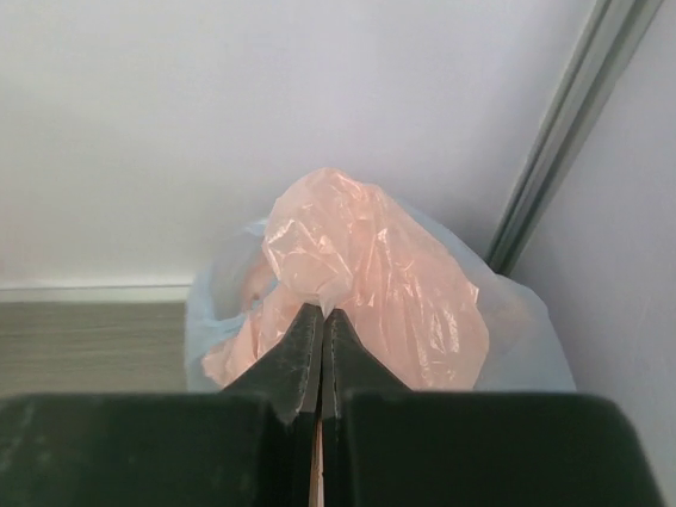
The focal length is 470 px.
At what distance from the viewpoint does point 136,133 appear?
0.462 metres

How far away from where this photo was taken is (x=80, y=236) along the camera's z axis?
1.962 ft

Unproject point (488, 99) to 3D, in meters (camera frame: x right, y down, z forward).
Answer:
(0.138, -0.141, 0.432)

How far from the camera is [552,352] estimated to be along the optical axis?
1.315 feet

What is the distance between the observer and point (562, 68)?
40.4 centimetres

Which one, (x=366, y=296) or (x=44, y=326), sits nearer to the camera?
(x=366, y=296)

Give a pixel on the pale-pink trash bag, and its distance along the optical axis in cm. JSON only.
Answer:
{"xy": [365, 257], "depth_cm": 15.8}

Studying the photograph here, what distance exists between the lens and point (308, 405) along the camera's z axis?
0.248 feet

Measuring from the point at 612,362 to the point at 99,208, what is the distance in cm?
55.4

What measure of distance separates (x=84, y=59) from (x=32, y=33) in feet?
0.130

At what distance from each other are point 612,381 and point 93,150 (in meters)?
0.529

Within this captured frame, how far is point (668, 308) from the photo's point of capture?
0.308 m

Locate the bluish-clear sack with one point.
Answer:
(518, 334)

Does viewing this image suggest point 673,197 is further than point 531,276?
No

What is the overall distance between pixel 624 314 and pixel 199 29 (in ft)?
1.315

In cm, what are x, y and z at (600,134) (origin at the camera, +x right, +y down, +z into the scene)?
(21.5, -9.7, 38.4)

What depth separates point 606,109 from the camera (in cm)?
37.4

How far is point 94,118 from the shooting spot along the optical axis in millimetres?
447
